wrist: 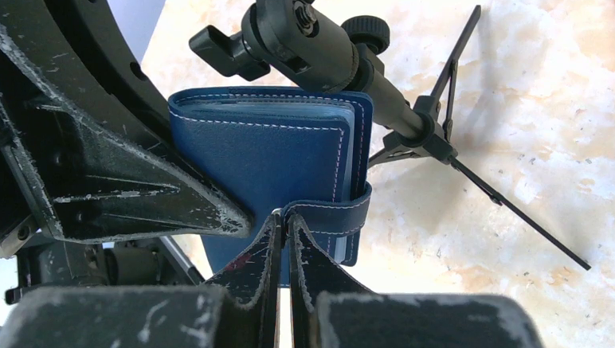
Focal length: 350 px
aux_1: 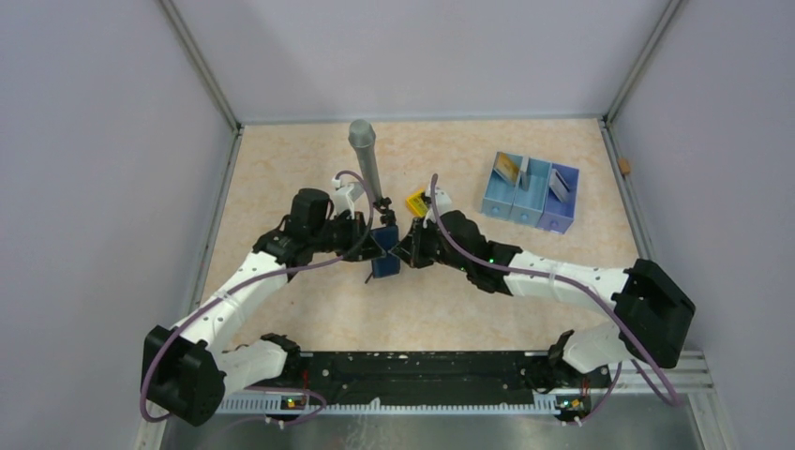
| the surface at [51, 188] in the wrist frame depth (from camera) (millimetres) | 127 |
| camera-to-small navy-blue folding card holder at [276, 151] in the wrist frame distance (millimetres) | 132 |
